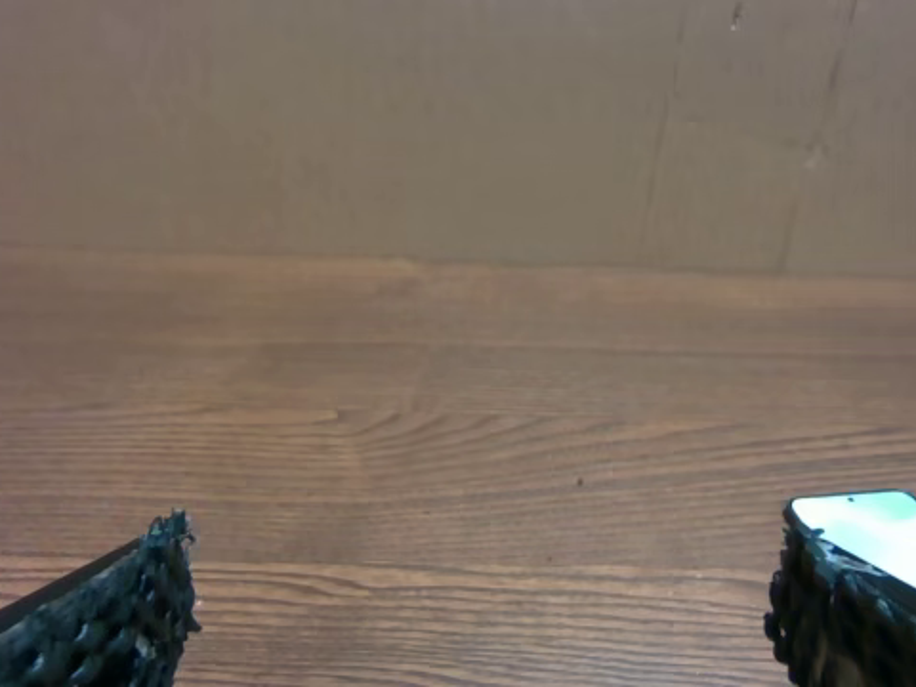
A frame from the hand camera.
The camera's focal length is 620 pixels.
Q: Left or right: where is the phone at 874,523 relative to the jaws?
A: Right.
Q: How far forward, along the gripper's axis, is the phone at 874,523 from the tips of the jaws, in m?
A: About 0.178 metres.
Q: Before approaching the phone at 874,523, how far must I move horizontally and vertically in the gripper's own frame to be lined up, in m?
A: 0.201 metres right, 0.154 metres down.
